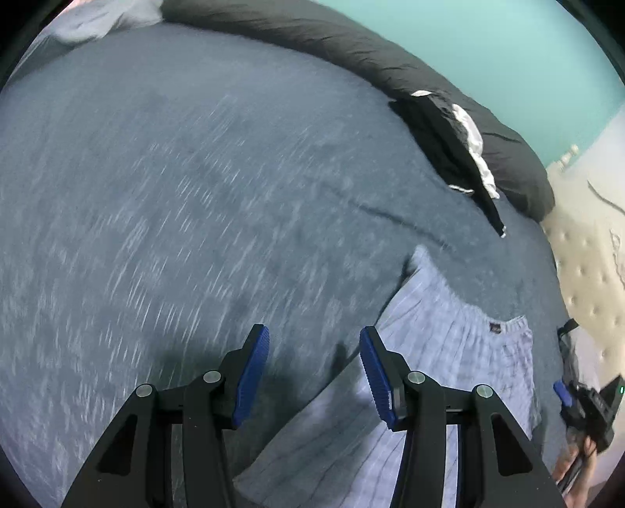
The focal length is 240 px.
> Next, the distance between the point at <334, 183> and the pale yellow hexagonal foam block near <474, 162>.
I don't see any pale yellow hexagonal foam block in this image.
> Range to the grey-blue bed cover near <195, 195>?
I'd estimate 15.0 centimetres.
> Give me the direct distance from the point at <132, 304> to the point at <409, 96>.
Best guess: 73.8 centimetres.
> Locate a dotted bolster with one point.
I can't answer that: there isn't a dotted bolster in the photo.
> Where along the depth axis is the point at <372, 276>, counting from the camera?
Its depth is about 19.1 centimetres.
